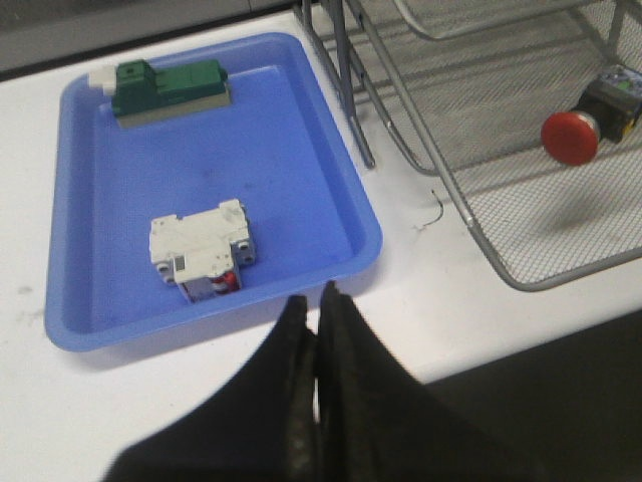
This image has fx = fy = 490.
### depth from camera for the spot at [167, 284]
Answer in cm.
That's 40 cm.

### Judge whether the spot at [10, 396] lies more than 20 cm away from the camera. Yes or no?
yes

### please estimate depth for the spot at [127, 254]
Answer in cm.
Roughly 42 cm from the viewpoint.

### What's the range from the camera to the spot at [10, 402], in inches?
I'd say 14 in.

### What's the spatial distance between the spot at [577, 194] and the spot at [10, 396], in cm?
About 47 cm, straight-line.

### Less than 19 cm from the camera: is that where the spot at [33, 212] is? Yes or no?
no

